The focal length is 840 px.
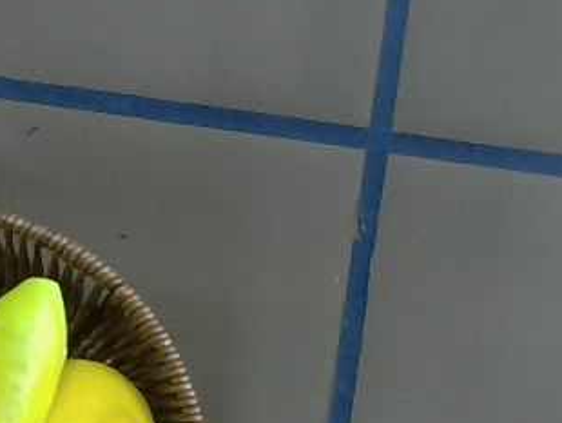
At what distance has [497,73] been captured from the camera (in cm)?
37.9

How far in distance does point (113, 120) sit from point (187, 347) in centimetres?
10.9

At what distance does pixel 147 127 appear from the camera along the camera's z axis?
1.261 feet

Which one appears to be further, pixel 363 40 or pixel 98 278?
pixel 363 40

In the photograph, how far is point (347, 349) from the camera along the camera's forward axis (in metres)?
0.378

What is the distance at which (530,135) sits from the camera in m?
0.378

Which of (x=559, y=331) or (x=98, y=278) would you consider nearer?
(x=98, y=278)

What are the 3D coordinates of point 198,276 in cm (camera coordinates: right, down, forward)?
(-3.7, 2.9, 38.1)

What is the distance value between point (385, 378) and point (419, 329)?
27 mm

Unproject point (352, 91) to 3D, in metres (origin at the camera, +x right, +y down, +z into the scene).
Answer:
(0.033, -0.055, 0.381)

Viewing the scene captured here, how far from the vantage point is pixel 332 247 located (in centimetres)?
37.9

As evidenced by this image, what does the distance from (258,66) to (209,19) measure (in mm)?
32

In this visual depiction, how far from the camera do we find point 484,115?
0.379m

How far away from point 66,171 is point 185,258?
0.224ft

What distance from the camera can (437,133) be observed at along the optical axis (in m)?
0.379

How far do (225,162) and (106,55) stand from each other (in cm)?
7.5

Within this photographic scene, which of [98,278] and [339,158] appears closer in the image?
[98,278]

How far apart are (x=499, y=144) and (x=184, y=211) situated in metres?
0.146

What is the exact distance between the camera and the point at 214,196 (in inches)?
15.04

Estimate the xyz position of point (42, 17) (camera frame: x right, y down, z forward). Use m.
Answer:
(-0.111, -0.090, 0.388)

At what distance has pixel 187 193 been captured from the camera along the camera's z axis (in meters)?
0.383
